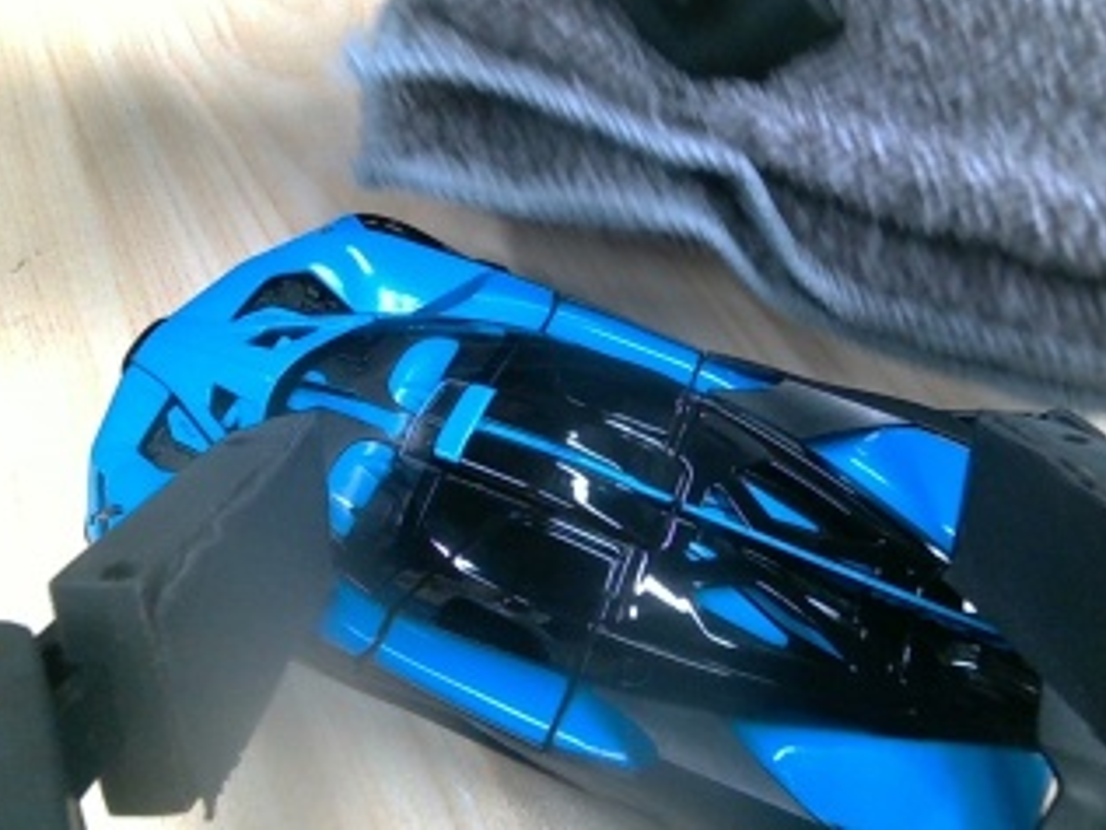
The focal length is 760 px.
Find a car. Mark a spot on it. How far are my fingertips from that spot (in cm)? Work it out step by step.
Where the fingertips would meet: at (636, 453), depth ≈ 11.2 cm
Car: at (642, 537), depth ≈ 9.8 cm
Forward = object depth − fingertip depth = 9.8 − 11.2 = -1.4 cm
Right of the fingertips ≈ 0.0 cm
Down from the fingertips ≈ 1.0 cm
Distance = √(forward² + right² + down²) = √((-1.4)² + 0.0² + 1.0²) = 1.7 cm
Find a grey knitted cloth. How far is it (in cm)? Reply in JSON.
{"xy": [1006, 183], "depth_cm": 10.4}
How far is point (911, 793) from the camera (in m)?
0.087
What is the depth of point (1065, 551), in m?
0.067
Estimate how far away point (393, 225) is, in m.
0.127
